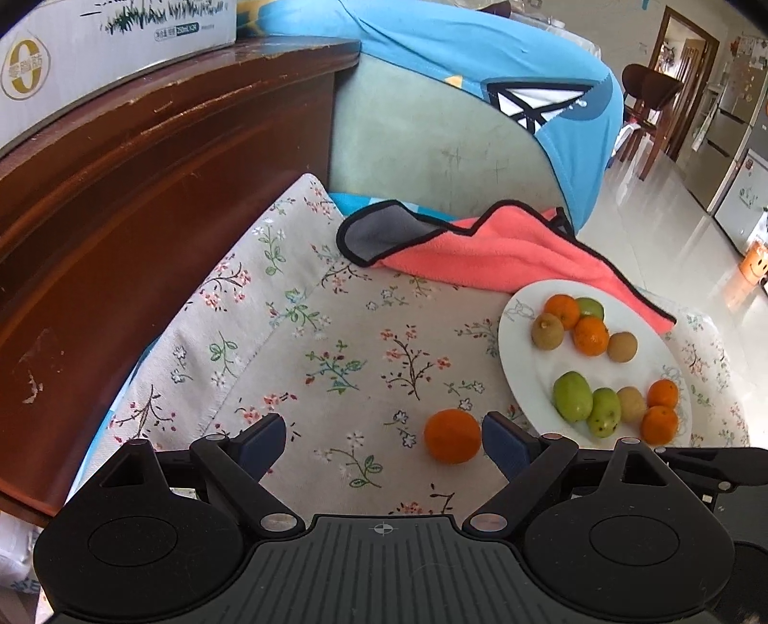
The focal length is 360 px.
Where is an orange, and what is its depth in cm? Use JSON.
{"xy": [451, 432], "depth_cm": 19.2}
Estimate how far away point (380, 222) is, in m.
0.318
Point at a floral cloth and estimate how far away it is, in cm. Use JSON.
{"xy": [355, 354], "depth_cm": 25.0}
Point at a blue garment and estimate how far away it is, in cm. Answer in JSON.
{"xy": [505, 61], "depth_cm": 26.2}
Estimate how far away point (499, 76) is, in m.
0.274
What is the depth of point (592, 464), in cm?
7.9
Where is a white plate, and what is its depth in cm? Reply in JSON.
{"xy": [532, 371], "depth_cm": 24.7}
